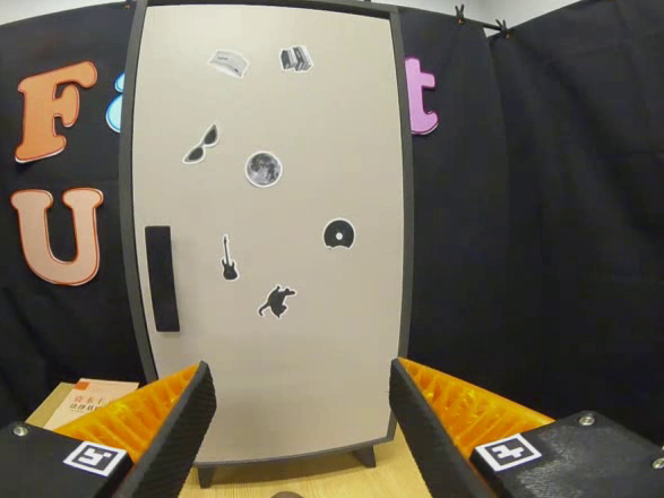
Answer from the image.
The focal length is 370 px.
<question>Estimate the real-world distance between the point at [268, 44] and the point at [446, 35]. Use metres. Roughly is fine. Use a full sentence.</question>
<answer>The segment joining the point at [268, 44] and the point at [446, 35] has a length of 0.94 metres.</answer>
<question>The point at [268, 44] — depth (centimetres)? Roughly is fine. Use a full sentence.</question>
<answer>The distance from the camera to the point at [268, 44] is 39 centimetres.</answer>
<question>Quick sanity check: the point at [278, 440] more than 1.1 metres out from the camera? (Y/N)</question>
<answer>N.</answer>
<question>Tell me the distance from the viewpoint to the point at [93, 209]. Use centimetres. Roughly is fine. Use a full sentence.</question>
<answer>The depth of the point at [93, 209] is 82 centimetres.</answer>
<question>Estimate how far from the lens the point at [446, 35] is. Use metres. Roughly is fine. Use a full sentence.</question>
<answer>Seen from the camera, the point at [446, 35] lies at a depth of 1.01 metres.</answer>
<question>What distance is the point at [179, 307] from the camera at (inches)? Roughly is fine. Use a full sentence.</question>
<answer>Relative to the camera, the point at [179, 307] sits at a depth of 16 inches.</answer>
